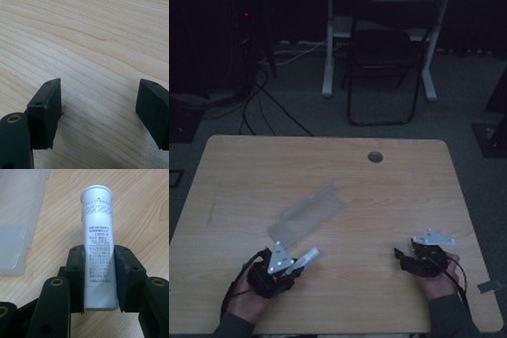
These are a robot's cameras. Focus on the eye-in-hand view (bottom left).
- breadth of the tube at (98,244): 1.9 centimeters
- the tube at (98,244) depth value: 9.8 centimeters
